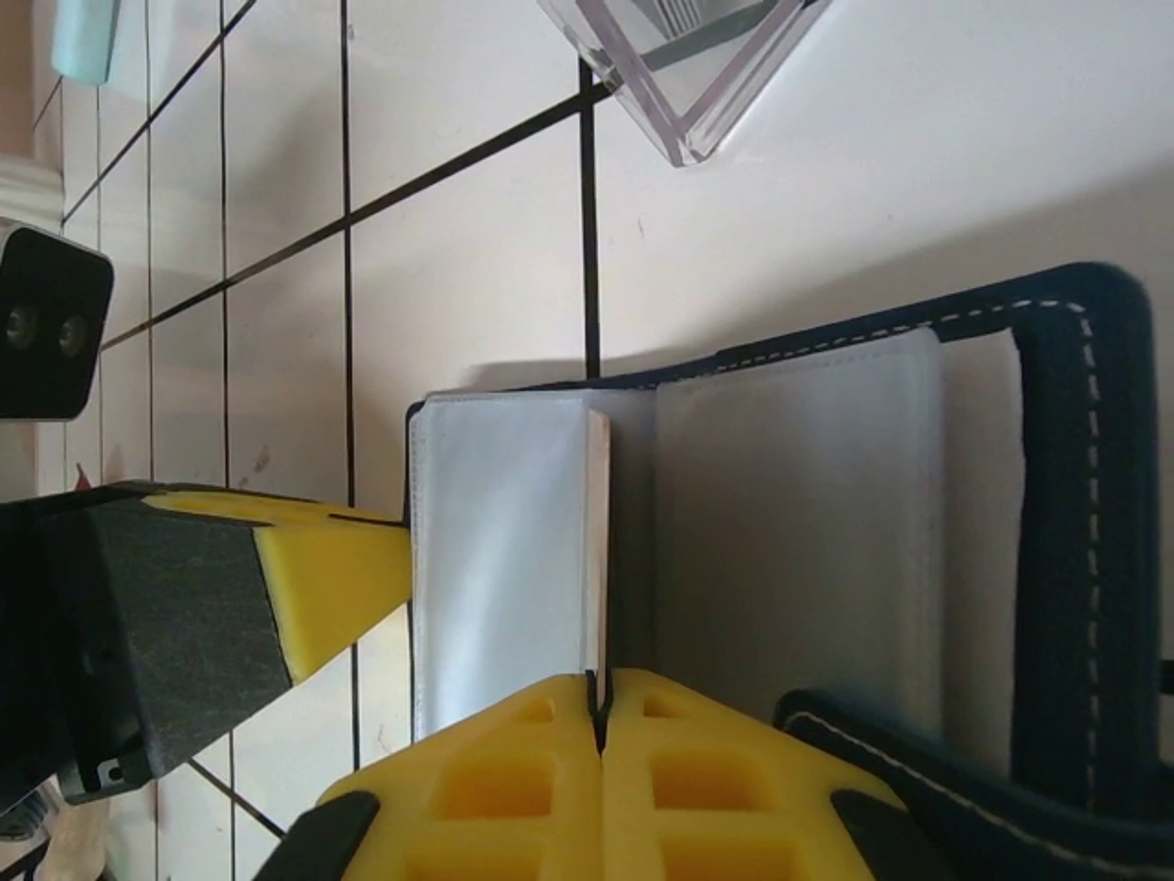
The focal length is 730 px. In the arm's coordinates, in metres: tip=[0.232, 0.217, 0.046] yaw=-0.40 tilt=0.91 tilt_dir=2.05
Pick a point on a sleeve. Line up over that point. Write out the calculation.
Sleeve: at (496, 551)
Going straight down, the gripper lands at: (733, 673)
Error right in the picture ≈ -0.048 m
Error up in the picture ≈ 0.018 m
Picture right, in the arm's axes = (cos(yaw), sin(yaw)) = (cos(-0.40), sin(-0.40)) = (0.921, -0.389)
Picture up, in the arm's axes = (-sin(yaw), cos(yaw)) = (0.389, 0.921)
Move = error right * picture right + error up * picture up = -0.048 * (0.921, -0.389) + 0.018 * (0.389, 0.921) = (-0.037, 0.035) m
Goal = tip + move = (0.232, 0.217) + (-0.037, 0.035) = (0.195, 0.252) m
Distance to move = sqrt((-0.037)^2 + 0.035^2) = 0.051 m
Lined up before moving (within 0.02 m)? 0.051 >= 0.02, so no
